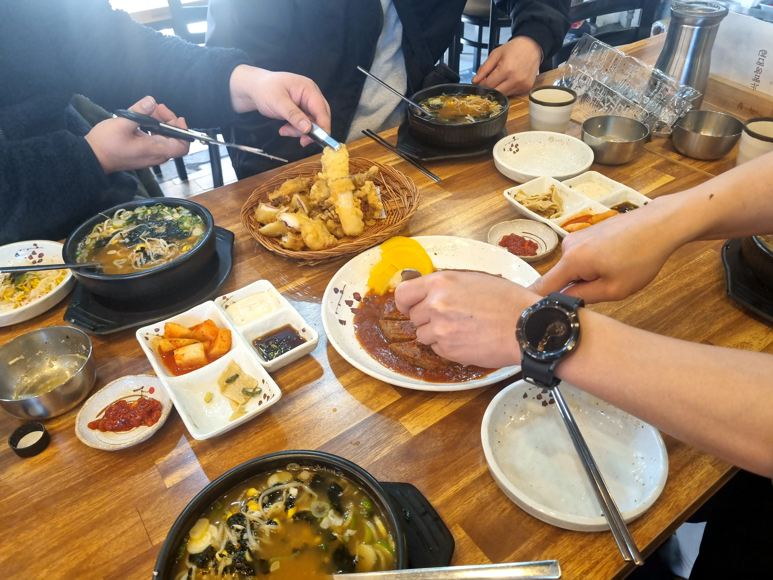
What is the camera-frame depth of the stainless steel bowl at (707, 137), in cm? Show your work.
Edge pixels: (672, 132), (741, 132)
Actual span parallel to the image plane ≈ 10.8 cm
Span in the image = 741 - 672 = 69 px
Focal length ≈ 580 px
Distance from the camera = focal length · actual span / span in the image = 580 · 10.8 / 69 = 90.8 cm
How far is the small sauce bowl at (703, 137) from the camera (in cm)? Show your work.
Edge pixels: (672, 134), (741, 134)
Actual span parallel to the image plane ≈ 10.7 cm
Span in the image = 741 - 672 = 69 px
Distance from the camera = focal length · actual span / span in the image = 580 · 10.7 / 69 = 89.9 cm
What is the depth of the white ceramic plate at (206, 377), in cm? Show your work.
Edge pixels: (178, 315), (240, 425)
Actual span parallel to the image plane ≈ 12.9 cm
Span in the image = √((240 - 178)² + (425 - 315)²) = 126 px
Distance from the camera = focal length · actual span / span in the image = 580 · 12.9 / 126 = 59.4 cm
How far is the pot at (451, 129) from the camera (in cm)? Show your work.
Edge pixels: (407, 115), (507, 115)
Actual span parallel to the image plane ≈ 16.9 cm
Span in the image = 507 - 407 = 100 px
Distance from the camera = focal length · actual span / span in the image = 580 · 16.9 / 100 = 98.0 cm
